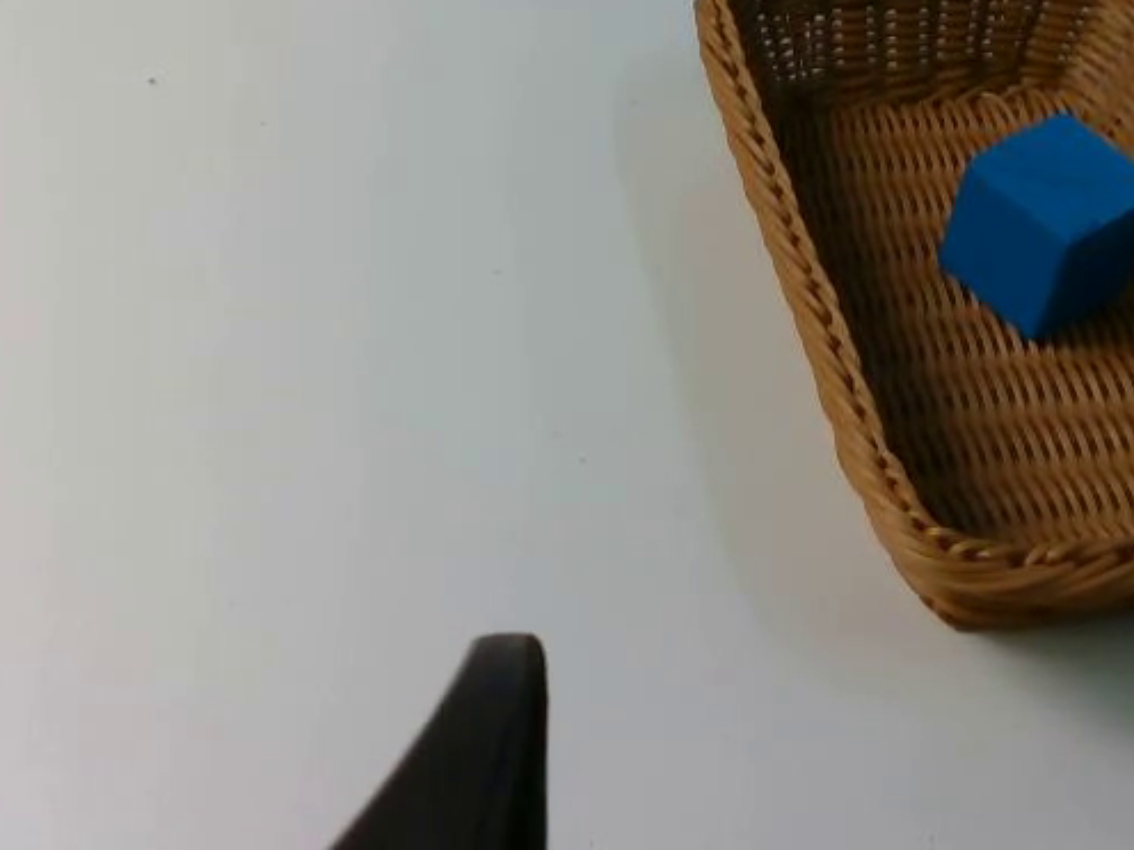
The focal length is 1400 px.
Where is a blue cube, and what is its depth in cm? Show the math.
Pixel: (1055, 211)
Endpoints: (988, 305), (1108, 143)
Size in the image = √((1108 − 988)² + (305 − 143)²) = 202 px
True size ≈ 7.0 cm
Distance from the camera = focal length × true size / size in the image = 1400 × 7.0 / 202 = 48.5 cm
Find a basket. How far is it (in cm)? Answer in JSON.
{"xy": [1116, 462], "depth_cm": 47.3}
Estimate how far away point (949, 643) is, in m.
0.437
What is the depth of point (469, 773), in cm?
8.5
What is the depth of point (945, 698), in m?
0.425
